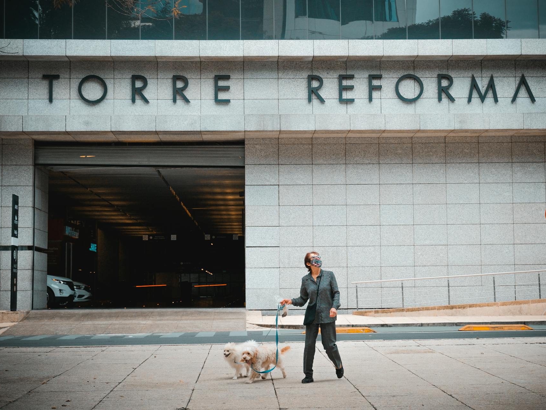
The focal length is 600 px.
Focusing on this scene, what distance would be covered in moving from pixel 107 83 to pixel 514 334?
1341 cm

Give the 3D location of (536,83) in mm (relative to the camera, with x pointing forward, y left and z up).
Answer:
(18528, -8277, 3822)

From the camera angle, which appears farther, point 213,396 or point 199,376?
point 199,376

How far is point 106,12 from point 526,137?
1372cm

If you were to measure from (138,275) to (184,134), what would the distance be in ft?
121

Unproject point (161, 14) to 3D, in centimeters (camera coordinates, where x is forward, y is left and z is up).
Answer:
(1848, 345, 588)

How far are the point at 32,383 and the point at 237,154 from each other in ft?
39.9

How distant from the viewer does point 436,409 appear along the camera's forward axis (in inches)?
235

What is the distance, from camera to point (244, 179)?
2259 centimetres

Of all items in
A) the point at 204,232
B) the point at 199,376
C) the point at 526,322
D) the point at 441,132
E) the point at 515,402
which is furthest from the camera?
the point at 204,232

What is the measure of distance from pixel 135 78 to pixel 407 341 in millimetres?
11472

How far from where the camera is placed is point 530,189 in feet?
61.6

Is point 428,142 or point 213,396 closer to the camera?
point 213,396

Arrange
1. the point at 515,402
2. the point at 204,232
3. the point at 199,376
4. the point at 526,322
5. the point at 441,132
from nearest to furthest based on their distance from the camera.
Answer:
the point at 515,402 < the point at 199,376 < the point at 526,322 < the point at 441,132 < the point at 204,232

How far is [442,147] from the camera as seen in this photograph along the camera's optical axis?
1893cm

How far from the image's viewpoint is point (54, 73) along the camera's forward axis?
18307 mm

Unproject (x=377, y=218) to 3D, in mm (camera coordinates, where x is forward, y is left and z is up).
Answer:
(18720, -3302, -429)

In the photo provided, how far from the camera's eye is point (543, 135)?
18787 millimetres

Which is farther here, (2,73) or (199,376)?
(2,73)

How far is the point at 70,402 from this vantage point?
21.5 ft

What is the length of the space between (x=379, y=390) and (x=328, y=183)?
12.2 meters

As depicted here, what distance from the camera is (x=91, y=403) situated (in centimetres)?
650

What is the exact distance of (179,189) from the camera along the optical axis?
25113 millimetres
